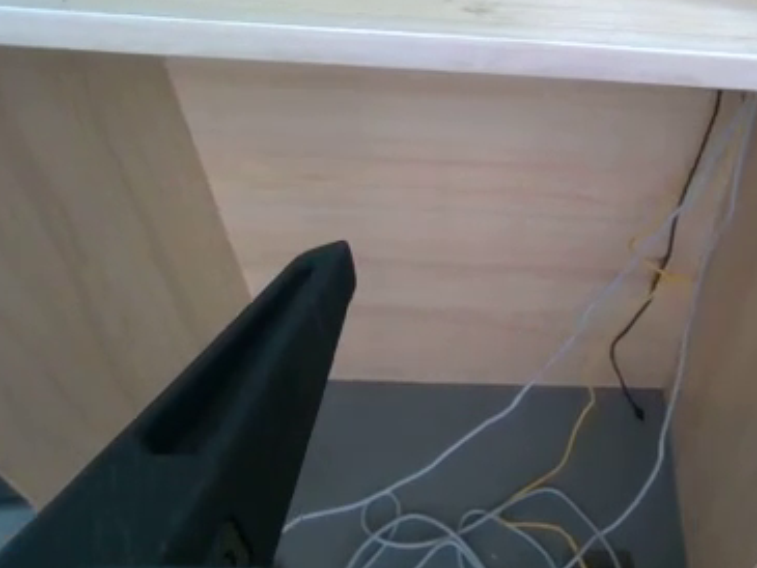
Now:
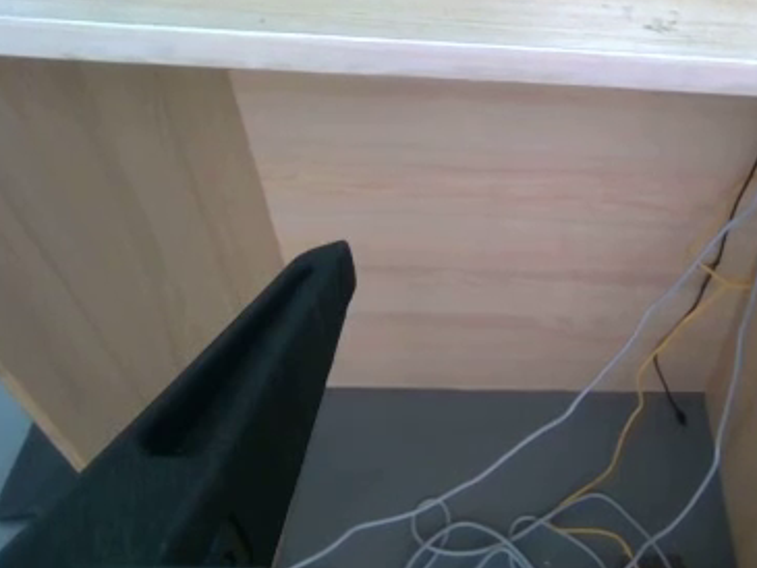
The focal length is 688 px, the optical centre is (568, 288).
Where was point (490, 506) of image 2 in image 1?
[440, 499]
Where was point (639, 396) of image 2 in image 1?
[590, 392]
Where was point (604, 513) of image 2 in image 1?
[554, 507]
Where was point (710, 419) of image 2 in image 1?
[666, 416]
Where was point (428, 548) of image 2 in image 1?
[376, 539]
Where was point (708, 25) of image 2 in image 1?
[515, 6]
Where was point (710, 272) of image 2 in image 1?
[657, 268]
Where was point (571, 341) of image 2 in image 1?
[525, 335]
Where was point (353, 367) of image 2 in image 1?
hidden
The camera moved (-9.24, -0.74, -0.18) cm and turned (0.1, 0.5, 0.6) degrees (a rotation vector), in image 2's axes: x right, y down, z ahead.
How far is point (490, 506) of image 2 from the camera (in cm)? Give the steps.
Match in image 1: (440, 499)
Lens distortion: small
Corrected for the turn = (440, 499) rotated by (-0.1, -0.5, -0.6) degrees = (436, 502)
Parallax in x = 436 - 490 = -54 px
Pixels from centre = 436 - 568 = -132 px
Depth = (focal length * move right - pixels from centre * move ahead) / parallax = (688 * (-9.24) - (-132) * (-0.18)) / (-54) = (-6357.12 - 23.76) / (-54) = -6380.88 / (-54) = 118.2 cm
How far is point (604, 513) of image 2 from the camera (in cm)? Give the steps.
Match in image 1: (554, 507)
Lens distortion: small
Corrected for the turn = (554, 507) rotated by (-0.1, -0.5, -0.6) degrees = (550, 509)
Parallax in x = 550 - 604 = -54 px
Pixels from centre = 550 - 568 = -18 px
Depth = (focal length * move right - pixels from centre * move ahead) / parallax = (688 * (-9.24) - (-18) * (-0.18)) / (-54) = (-6357.12 - 3.24) / (-54) = -6360.36 / (-54) = 117.8 cm
